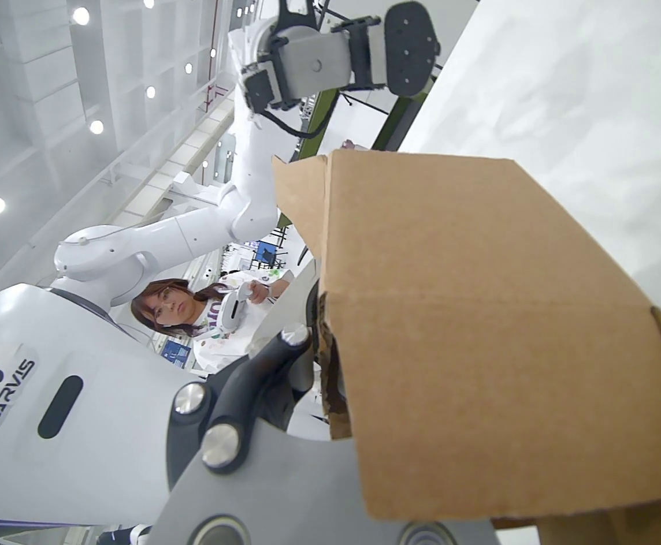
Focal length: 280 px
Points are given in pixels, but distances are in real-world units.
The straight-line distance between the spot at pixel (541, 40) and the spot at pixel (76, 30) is 5.573 m.
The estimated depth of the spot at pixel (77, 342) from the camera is 0.347 m.
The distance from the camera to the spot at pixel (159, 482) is 0.372 m.
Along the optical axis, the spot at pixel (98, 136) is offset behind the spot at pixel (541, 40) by 3.847 m.
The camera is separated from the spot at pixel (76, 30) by 3.212 m.
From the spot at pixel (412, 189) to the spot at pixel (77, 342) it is 0.442 m.
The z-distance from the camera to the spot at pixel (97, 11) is 3.176 m.
